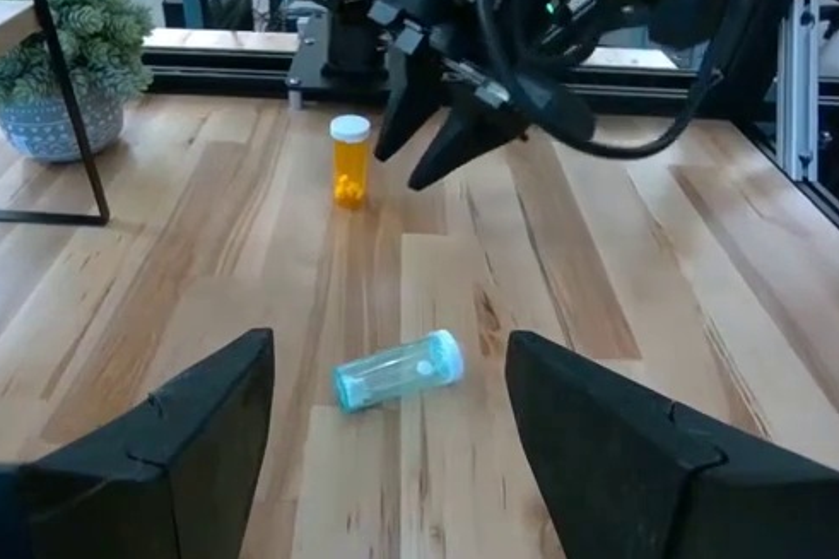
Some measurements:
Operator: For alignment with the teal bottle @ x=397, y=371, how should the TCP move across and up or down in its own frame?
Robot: right: 1.3 cm / down: 9.0 cm
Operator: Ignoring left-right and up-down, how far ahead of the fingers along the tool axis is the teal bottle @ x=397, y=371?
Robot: 14.3 cm
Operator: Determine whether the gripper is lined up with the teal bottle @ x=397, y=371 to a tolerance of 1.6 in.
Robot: no
